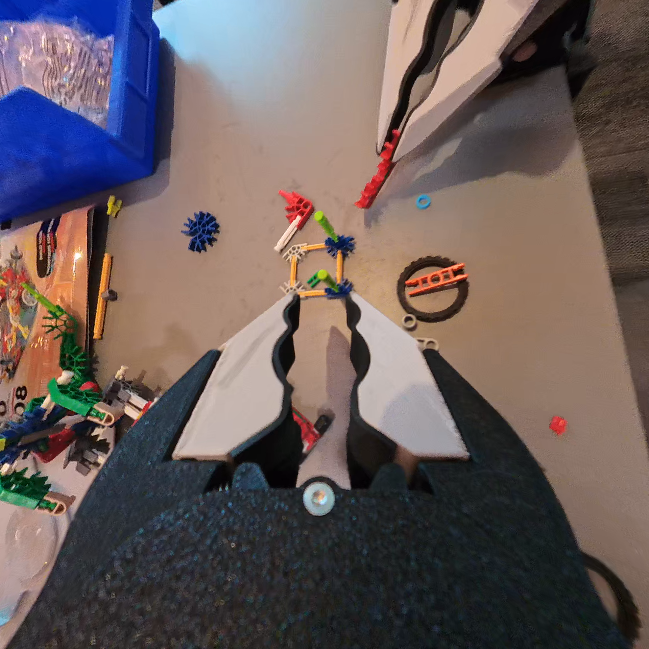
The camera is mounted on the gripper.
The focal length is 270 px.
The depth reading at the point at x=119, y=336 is 26 cm.
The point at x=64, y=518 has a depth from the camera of 24 cm.
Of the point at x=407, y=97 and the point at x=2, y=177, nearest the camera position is the point at x=407, y=97.
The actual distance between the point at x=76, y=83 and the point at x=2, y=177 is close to 12 cm.
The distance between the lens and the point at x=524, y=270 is 17 cm.
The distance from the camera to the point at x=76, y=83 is 27 cm.
